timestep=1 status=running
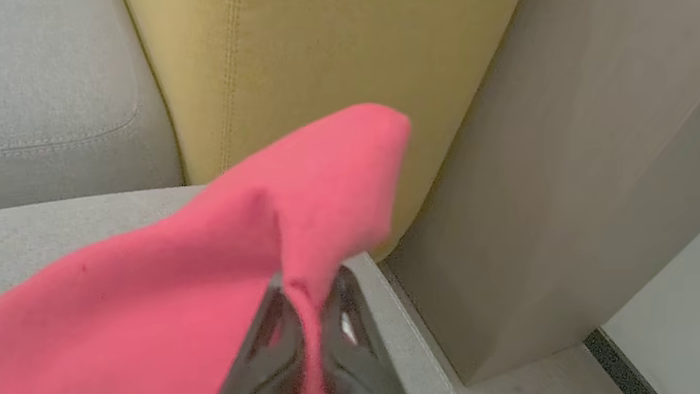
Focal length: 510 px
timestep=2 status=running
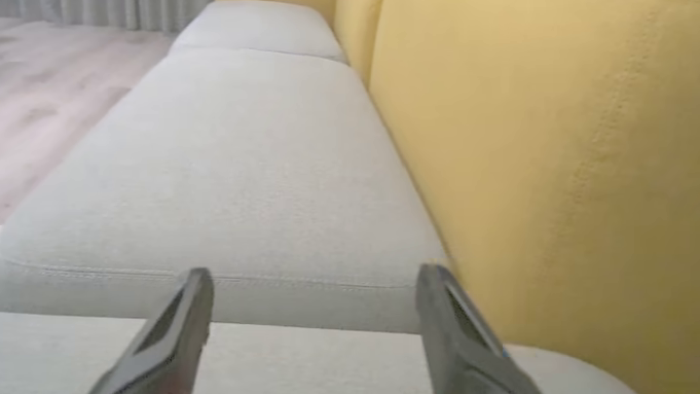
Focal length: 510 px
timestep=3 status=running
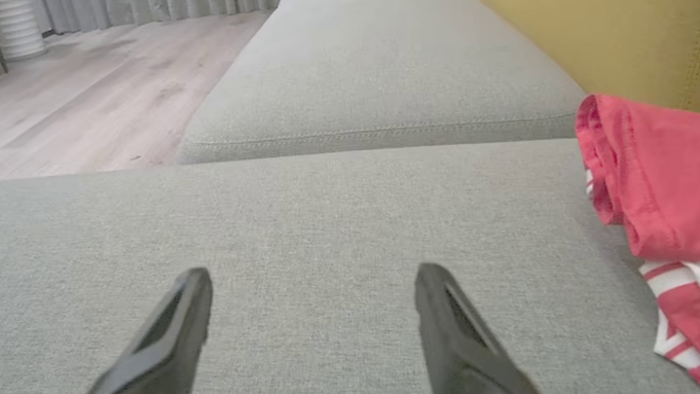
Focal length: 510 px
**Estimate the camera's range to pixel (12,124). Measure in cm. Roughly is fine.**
Approximately 188 centimeters.

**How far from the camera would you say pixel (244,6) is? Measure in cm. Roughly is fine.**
Approximately 367 centimeters.

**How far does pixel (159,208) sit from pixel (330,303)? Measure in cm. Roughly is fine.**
Approximately 18 centimeters.

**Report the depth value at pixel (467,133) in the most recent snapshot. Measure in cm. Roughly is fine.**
Approximately 62 centimeters.

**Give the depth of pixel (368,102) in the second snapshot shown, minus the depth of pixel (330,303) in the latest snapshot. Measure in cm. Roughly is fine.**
88 centimeters.

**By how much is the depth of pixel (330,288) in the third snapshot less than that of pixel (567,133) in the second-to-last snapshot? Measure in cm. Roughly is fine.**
20 centimeters.

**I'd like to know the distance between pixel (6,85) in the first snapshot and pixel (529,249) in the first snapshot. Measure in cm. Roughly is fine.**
Approximately 56 centimeters.

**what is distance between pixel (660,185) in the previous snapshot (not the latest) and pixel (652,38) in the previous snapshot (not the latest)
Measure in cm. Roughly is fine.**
Approximately 12 centimeters.

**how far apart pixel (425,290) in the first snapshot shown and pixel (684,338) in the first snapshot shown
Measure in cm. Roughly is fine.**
Approximately 35 centimeters.

